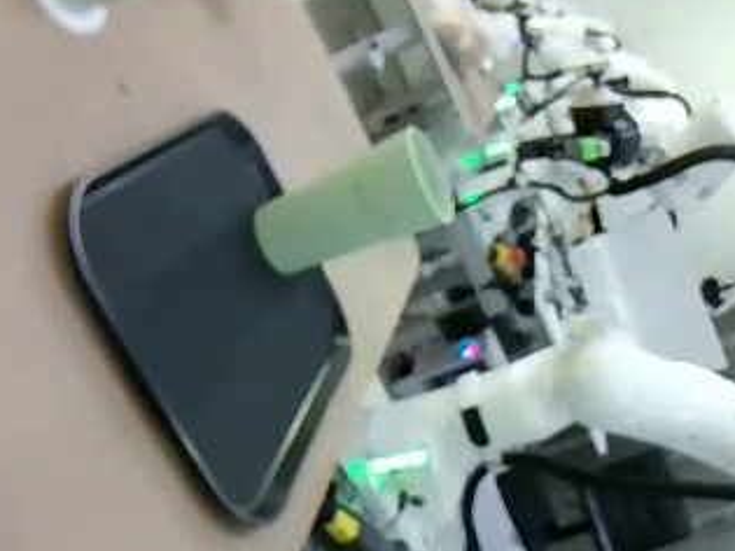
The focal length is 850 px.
Point column 225, row 45 sits 33.3 in from the camera.
Measured from the camera, point column 591, row 351 is 39.9 in away.
In this image, the depth of point column 605, row 391 is roughly 38.6 in.
